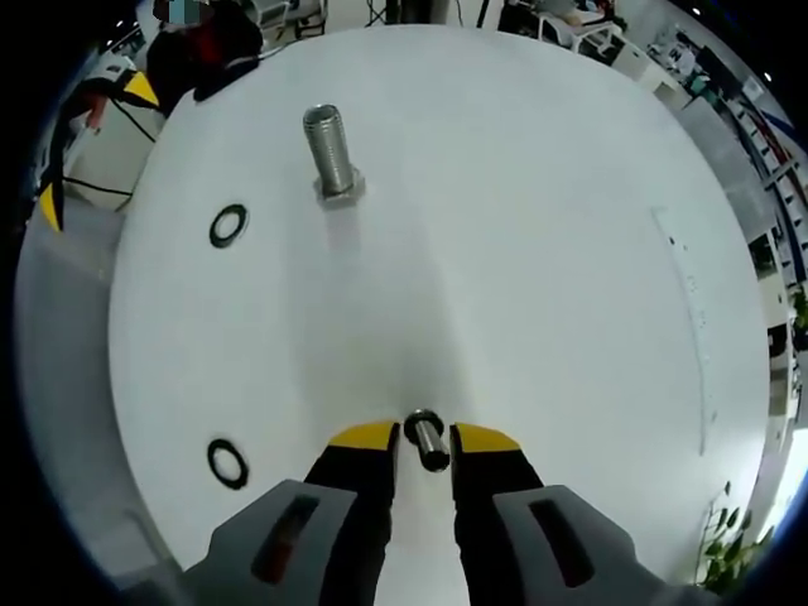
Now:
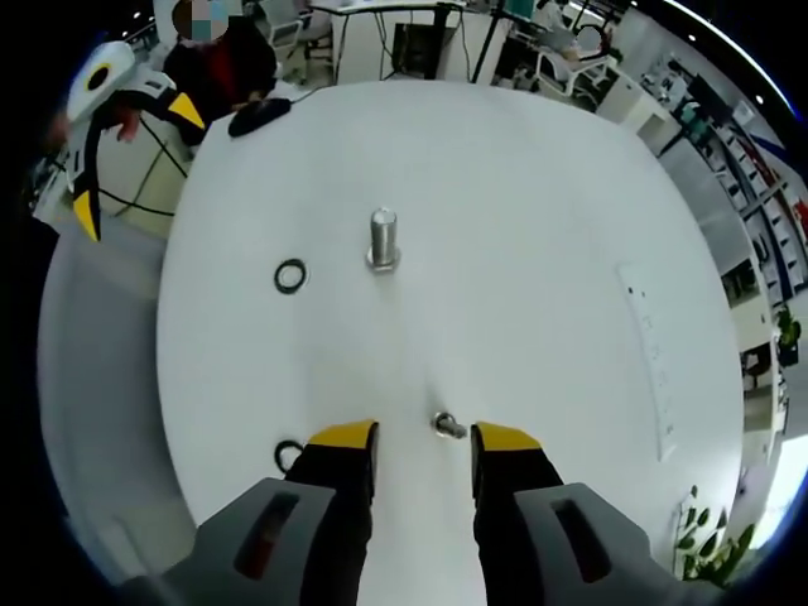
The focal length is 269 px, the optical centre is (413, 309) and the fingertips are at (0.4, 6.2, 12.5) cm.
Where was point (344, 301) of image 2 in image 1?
[287, 246]
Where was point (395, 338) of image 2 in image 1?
[355, 295]
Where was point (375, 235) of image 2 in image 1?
[316, 146]
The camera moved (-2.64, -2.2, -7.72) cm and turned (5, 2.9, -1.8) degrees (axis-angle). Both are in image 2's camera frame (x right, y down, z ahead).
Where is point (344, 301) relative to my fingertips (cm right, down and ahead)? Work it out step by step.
Same point in image 1: (287, 246)
Lens distortion: too large to triangulate
Estimated depth ≈ 23.0 cm
Right of the camera ≈ -6.1 cm
Down from the camera ≈ -0.7 cm
From the fingertips = (right, down, depth) - fingertips = (-6.1, -0.7, 23.0) - (0.4, 6.2, 12.5) = (-6.5, -6.9, 10.5) cm
Between the fingers? no
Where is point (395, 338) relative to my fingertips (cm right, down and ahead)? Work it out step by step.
Same point in image 1: (355, 295)
Lens distortion: small
Corrected for the turn = (355, 295) rotated by (-5, -2.9, 1.8) degrees = (341, 316)
Parallax in x = 341 - 395 = -54 px
Pixels from centre = 341 - 413 = -72 px
Depth = (focal length * move right - pixels from centre * move ahead) / parallax = (269 * (-2.64) - (-72) * (-7.72)) / (-54) = (-710.16 - 555.84) / (-54) = -1266 / (-54) = 23.4 cm
Right of the camera = (x - centre x) * depth / focal length = (395 - 413) * 23.4 / 269 = -1.6 cm
Down from the camera = (y - centre y) * depth / focal length = (338 - 309) * 23.4 / 269 = 2.5 cm
From the fingertips = (right, down, depth) - fingertips = (-1.6, 2.5, 23.4) - (0.4, 6.2, 12.5) = (-2.0, -3.7, 10.9) cm
Between the fingers? no
